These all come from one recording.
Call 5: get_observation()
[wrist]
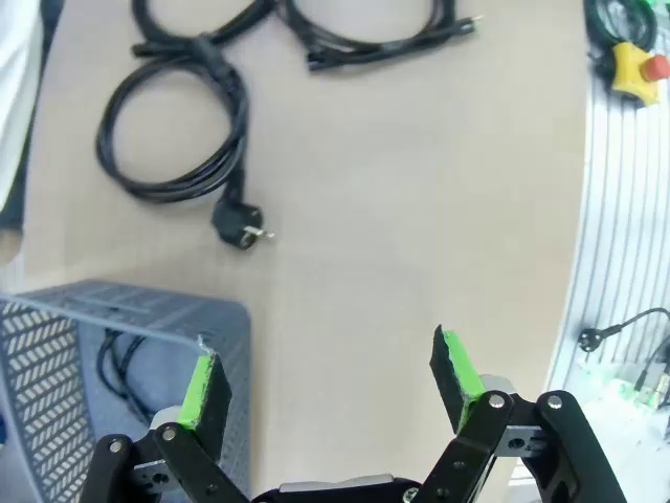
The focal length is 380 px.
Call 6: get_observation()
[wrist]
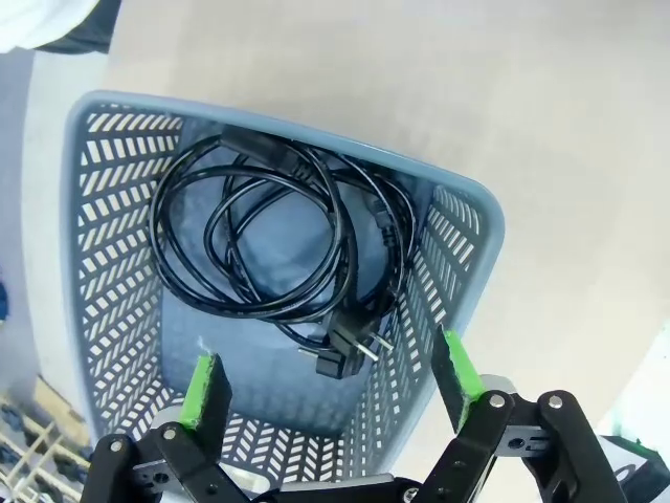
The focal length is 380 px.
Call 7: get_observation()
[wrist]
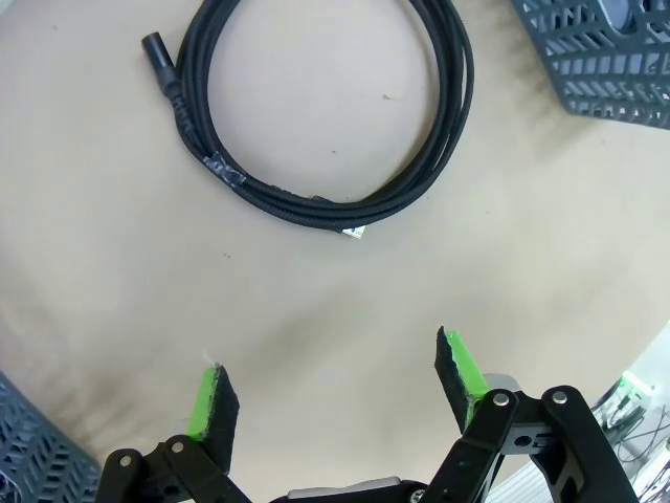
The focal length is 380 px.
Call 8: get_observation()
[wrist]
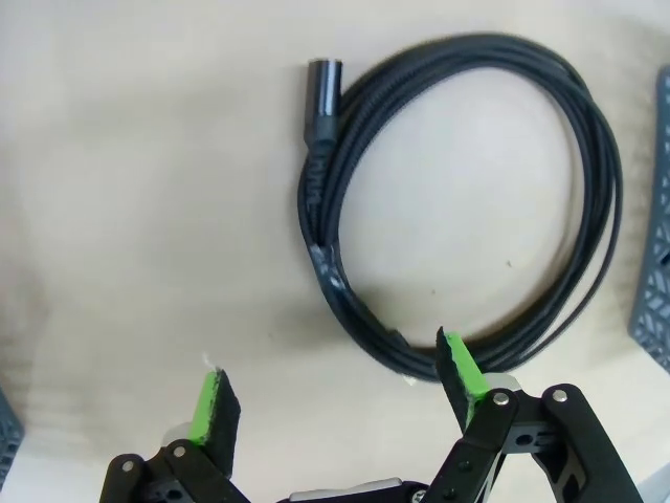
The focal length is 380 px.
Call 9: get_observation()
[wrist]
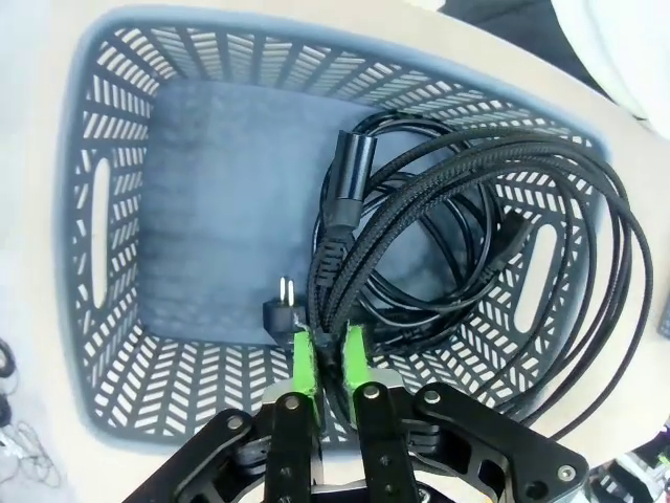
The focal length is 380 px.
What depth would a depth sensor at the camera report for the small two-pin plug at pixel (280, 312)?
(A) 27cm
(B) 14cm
(A) 27cm
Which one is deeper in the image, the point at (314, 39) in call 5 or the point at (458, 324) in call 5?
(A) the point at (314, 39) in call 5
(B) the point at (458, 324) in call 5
(B) the point at (458, 324) in call 5
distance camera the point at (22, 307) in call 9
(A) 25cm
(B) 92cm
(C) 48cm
(A) 25cm
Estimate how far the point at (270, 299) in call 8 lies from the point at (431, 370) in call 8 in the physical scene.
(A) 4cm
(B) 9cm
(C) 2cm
(B) 9cm
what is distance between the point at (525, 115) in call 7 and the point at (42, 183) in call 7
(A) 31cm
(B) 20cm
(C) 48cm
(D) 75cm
(A) 31cm
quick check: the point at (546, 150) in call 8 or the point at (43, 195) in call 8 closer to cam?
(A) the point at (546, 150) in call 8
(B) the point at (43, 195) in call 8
(B) the point at (43, 195) in call 8
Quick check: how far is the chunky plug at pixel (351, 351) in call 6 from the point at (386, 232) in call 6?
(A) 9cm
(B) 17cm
(A) 9cm
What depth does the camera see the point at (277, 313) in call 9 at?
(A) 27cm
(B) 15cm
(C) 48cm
(A) 27cm
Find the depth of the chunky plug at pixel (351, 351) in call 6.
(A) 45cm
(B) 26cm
(B) 26cm
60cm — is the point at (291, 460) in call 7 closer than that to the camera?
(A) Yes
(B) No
(A) Yes
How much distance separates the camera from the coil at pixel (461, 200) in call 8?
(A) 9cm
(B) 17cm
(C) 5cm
(B) 17cm
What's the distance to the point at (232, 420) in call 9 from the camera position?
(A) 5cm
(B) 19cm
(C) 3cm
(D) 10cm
(D) 10cm
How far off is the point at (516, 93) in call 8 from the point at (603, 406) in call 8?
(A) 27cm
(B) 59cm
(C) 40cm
(A) 27cm
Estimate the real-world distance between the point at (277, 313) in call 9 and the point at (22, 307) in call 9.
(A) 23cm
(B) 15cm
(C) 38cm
(A) 23cm
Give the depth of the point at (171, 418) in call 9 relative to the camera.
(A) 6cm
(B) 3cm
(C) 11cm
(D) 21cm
(D) 21cm
